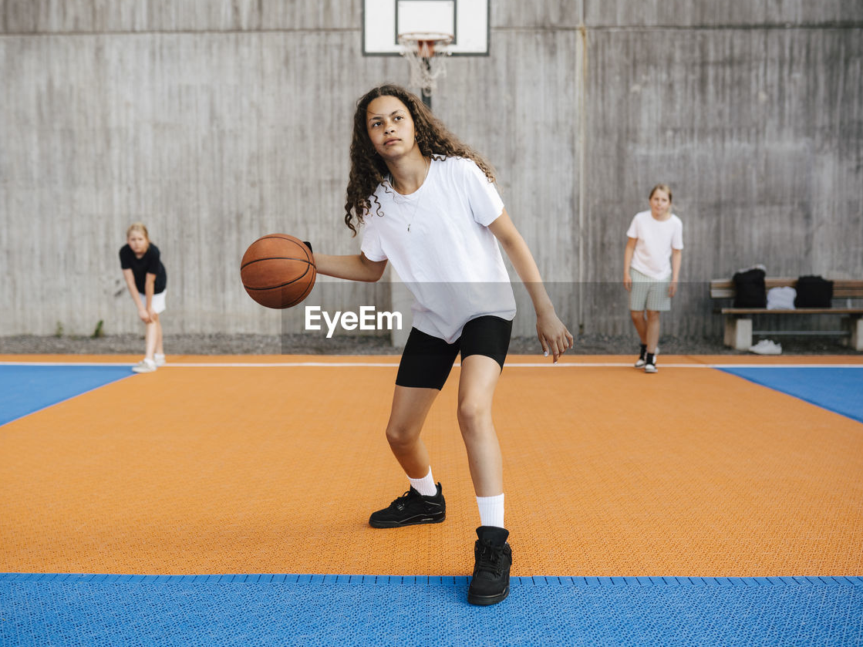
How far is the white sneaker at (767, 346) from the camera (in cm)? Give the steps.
Opposite edges: (749, 349), (782, 349)
Actual span parallel to the image plane ≈ 37.9 cm
Apparent span = 782 − 749 = 33 px
Focal length ≈ 740 px
Distance from the camera = focal length × actual span ÷ apparent span = 740 × 37.9 ÷ 33 = 849.9 cm
